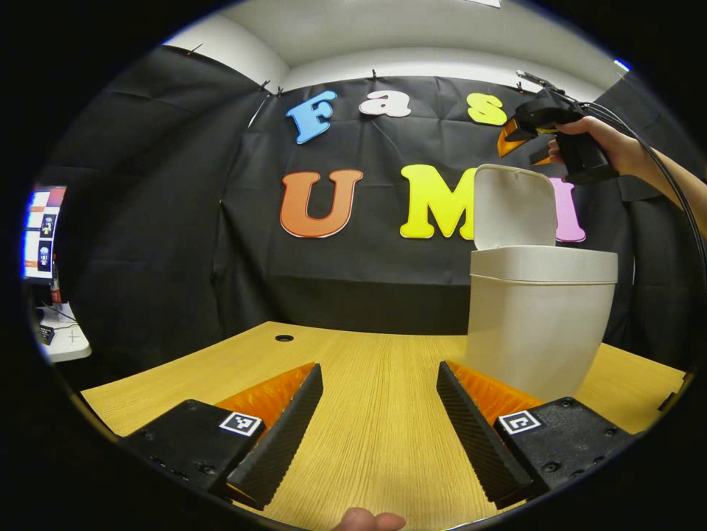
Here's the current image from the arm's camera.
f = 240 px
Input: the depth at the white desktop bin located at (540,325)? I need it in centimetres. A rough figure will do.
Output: 17 cm
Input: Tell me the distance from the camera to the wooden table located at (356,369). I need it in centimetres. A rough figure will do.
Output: 41 cm
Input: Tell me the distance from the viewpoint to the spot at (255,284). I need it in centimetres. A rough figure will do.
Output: 80 cm
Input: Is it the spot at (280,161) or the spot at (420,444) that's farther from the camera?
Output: the spot at (280,161)
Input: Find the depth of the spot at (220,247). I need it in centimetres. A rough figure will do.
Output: 77 cm
